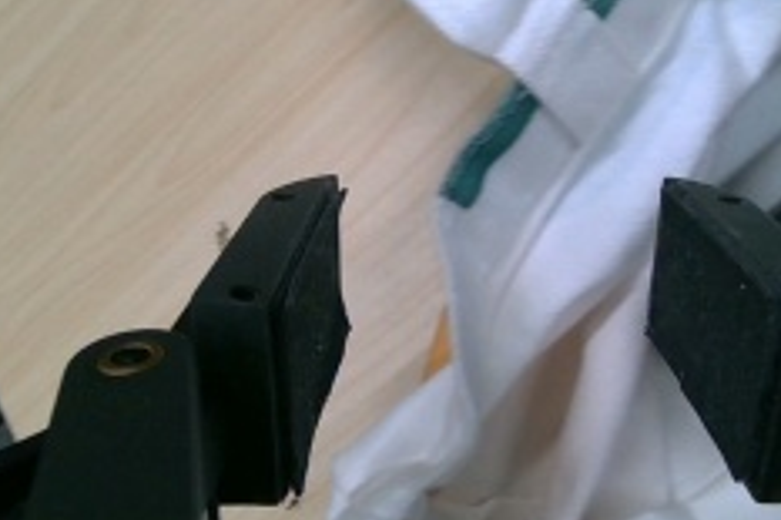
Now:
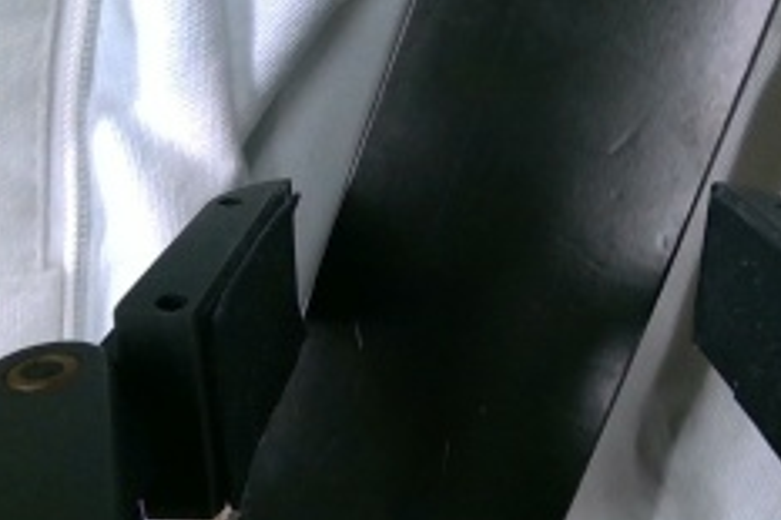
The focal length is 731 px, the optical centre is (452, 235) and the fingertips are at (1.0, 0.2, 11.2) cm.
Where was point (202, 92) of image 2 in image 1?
[773, 17]
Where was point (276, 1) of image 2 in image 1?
out of view
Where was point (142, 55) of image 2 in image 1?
out of view
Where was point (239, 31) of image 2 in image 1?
out of view
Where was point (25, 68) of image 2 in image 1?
out of view
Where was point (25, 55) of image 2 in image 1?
out of view
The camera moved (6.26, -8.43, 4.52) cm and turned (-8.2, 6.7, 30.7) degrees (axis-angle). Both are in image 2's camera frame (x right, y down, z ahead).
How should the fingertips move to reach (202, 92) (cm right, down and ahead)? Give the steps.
Match in image 1: (773, 17)
Lens distortion: small
Without the rotation = (773, 17) rotated by (8.2, -6.7, -30.7) degrees = (511, -208)
Parallax in x = 511 - 202 = 309 px
Pixels from centre = 511 - 452 = 59 px
Depth = (focal length * move right - pixels from centre * move ahead) / parallax = (731 * 6.26 - 59 * 4.52) / 309 = (4576.06 - 266.68) / 309 = 4309.38 / 309 = 13.9 cm
Right of the camera = (x - centre x) * depth / focal length = (202 - 452) * 13.9 / 731 = -4.8 cm
Down from the camera = (y - centre y) * depth / focal length = (92 - 235) * 13.9 / 731 = -2.7 cm
Offset = (right, down, depth) - fingertips = (-4.8, -2.7, 13.9) - (1.0, 0.2, 11.2) = (-5.8, -2.9, 2.7) cm
Would the fingertips close on that exact spot? no
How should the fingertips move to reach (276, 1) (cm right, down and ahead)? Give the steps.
Match in image 1: out of view, so can't triangulate
Depth ≈ 13.8 cm
Right of the camera = (x - centre x) * depth / focal length = (276 - 452) * 13.8 / 731 = -3.3 cm
Down from the camera = (y - centre y) * depth / focal length = (1 - 235) * 13.8 / 731 = -4.4 cm
Offset = (right, down, depth) - fingertips = (-3.3, -4.4, 13.8) - (1.0, 0.2, 11.2) = (-4.3, -4.6, 2.6) cm
Would the fingertips close on that exact spot? no
